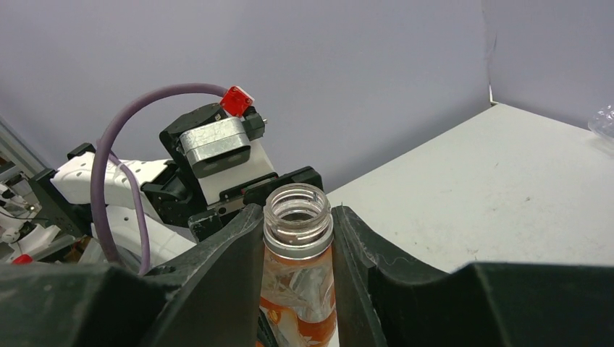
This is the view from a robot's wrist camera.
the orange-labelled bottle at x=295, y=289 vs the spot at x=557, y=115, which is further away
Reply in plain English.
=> The spot at x=557, y=115 lies farther out.
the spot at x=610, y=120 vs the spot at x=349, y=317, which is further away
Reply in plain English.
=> The spot at x=610, y=120 lies farther out.
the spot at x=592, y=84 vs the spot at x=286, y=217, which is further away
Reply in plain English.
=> The spot at x=592, y=84 lies farther out.
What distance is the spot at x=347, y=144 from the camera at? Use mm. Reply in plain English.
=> The camera is 817 millimetres from the spot at x=347, y=144.
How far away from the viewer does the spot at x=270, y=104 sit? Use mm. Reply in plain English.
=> Its depth is about 717 millimetres.
